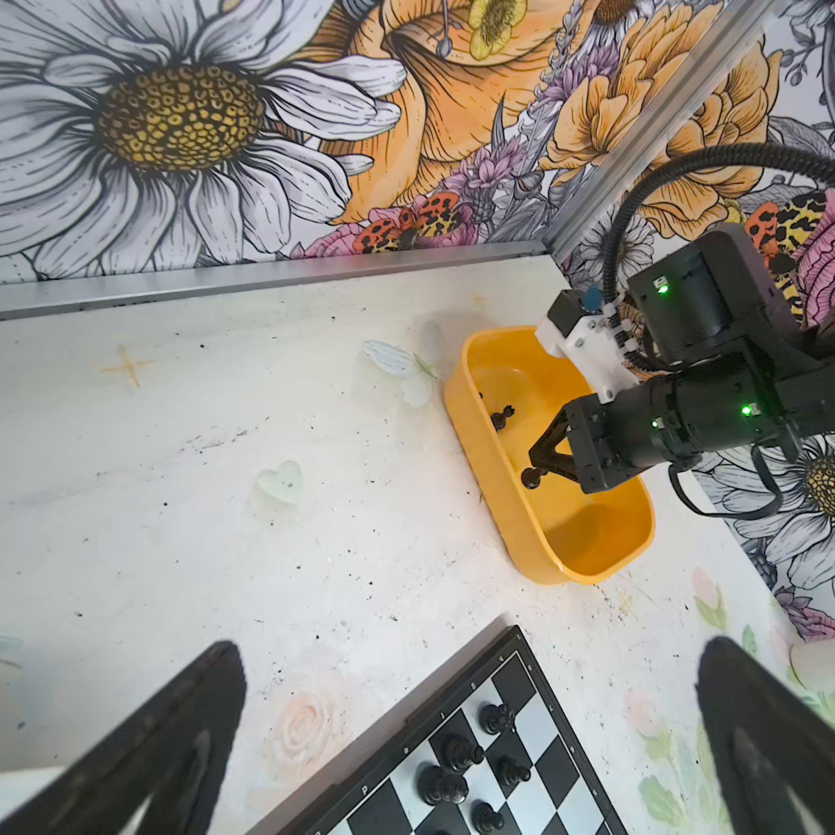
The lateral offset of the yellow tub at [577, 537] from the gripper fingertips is 11 cm right.
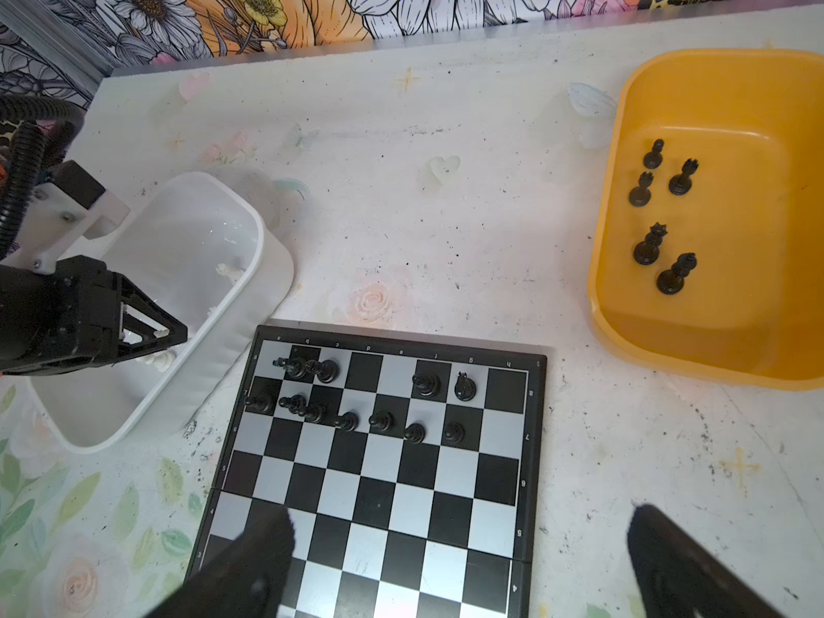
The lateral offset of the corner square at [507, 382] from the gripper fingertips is 4 cm right.
